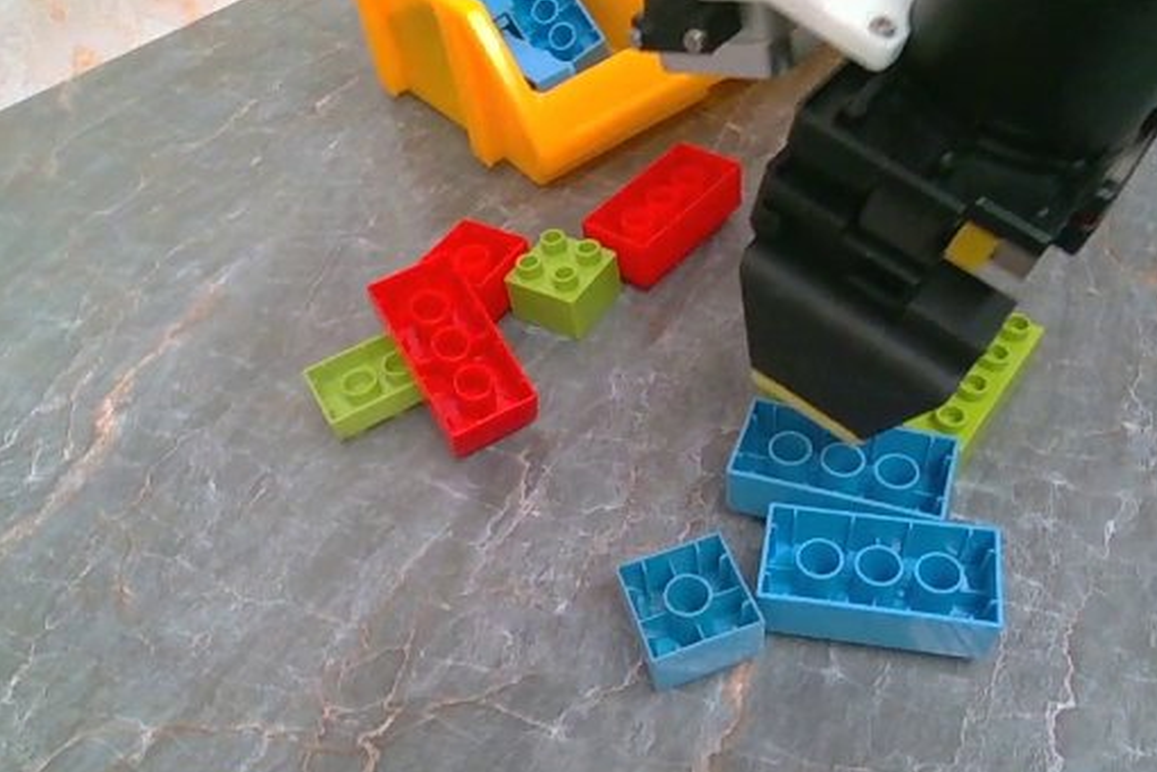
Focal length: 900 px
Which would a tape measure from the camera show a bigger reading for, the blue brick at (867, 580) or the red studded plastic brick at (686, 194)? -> the red studded plastic brick
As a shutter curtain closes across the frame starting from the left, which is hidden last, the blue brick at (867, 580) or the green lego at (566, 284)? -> the blue brick
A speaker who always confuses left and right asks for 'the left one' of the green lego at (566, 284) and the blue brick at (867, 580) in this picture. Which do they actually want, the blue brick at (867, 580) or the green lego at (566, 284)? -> the blue brick
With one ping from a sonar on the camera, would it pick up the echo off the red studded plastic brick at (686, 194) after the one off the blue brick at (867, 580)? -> yes
